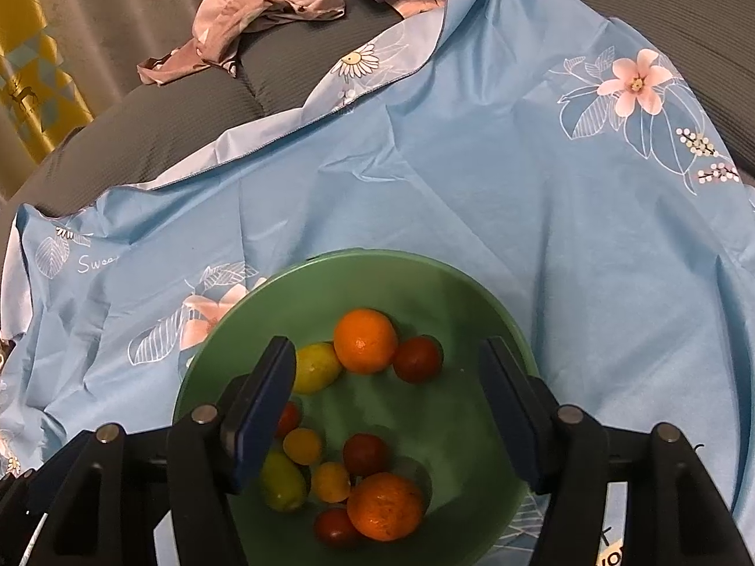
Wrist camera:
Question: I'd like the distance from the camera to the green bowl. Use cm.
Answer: 20.6

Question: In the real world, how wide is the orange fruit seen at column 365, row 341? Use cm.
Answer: 4.3

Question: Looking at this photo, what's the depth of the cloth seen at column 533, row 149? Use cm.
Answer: 38.4

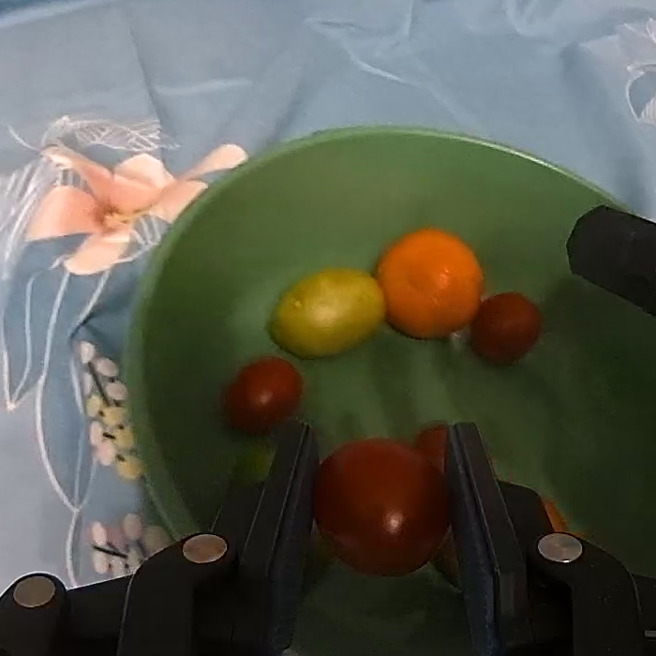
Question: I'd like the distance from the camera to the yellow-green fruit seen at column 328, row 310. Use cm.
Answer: 21.7

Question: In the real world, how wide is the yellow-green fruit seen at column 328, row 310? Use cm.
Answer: 3.2

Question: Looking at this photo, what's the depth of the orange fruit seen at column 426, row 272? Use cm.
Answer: 23.0

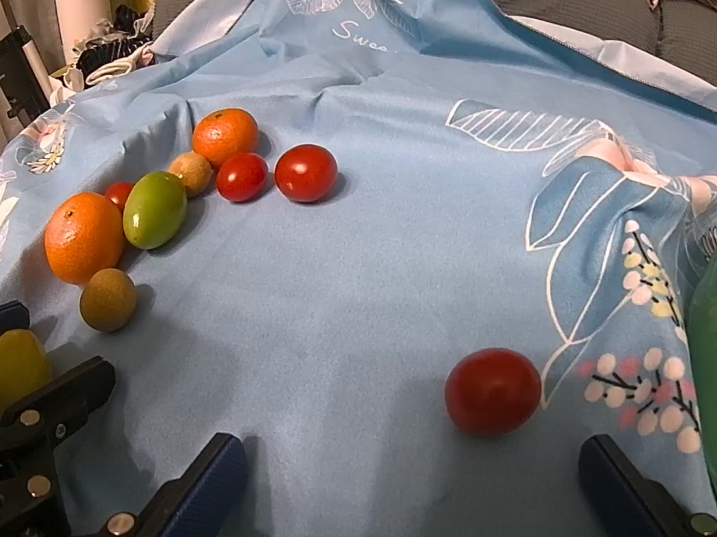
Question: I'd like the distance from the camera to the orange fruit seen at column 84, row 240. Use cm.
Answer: 12.7

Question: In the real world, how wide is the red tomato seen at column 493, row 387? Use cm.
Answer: 2.7

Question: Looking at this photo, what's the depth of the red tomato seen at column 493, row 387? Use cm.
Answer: 10.4

